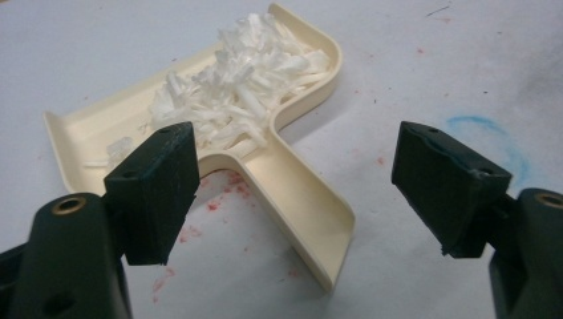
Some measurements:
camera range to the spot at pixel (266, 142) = 16.1 cm.
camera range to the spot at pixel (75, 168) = 17.1 cm.
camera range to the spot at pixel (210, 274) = 13.2 cm.
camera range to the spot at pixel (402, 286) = 12.3 cm.
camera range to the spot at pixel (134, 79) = 21.3 cm.
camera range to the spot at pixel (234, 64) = 16.5 cm.
